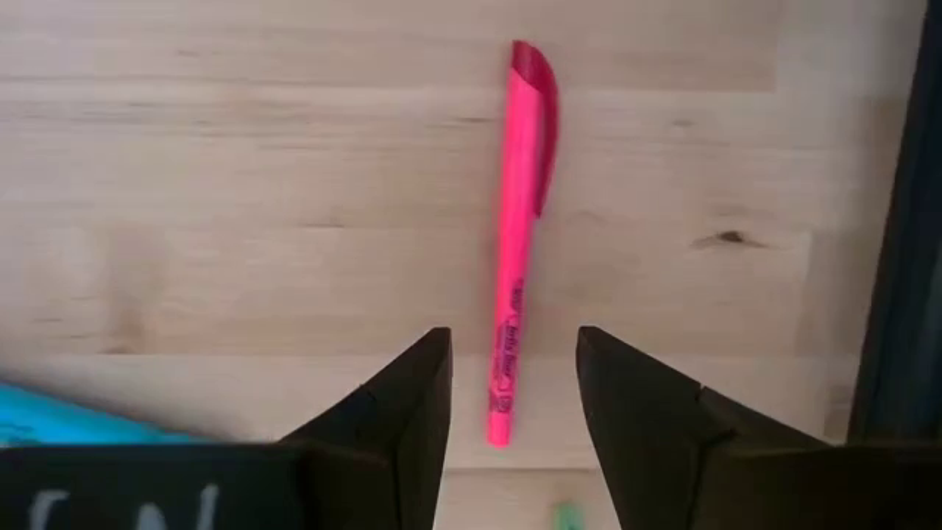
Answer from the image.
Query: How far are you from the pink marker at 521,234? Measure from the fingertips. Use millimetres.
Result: Around 59 millimeters
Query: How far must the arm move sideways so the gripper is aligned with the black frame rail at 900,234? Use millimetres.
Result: Right 138 millimeters
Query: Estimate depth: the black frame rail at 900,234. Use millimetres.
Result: Around 164 millimeters
